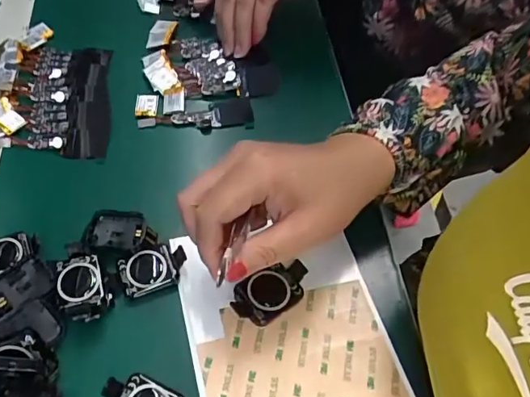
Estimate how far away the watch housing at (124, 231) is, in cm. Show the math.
Edge pixels: (83, 231), (158, 236)
Real size ≈ 5.4 cm
Apparent size = √((158 - 83)² + (236 - 231)²) = 75 px
Focal length ≈ 480 px
Distance from the camera = focal length × real size / apparent size = 480 × 5.4 / 75 = 34.6 cm
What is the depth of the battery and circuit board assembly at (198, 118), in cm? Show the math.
Edge pixels: (135, 112), (254, 116)
Real size ≈ 10.5 cm
Apparent size = √((254 - 135)² + (116 - 112)²) = 119 px
Distance from the camera = focal length × real size / apparent size = 480 × 10.5 / 119 = 42.4 cm
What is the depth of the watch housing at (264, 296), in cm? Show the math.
Edge pixels: (237, 314), (305, 267)
Real size ≈ 5.5 cm
Apparent size = √((305 - 237)² + (314 - 267)²) = 83 px
Distance from the camera = focal length × real size / apparent size = 480 × 5.5 / 83 = 31.8 cm
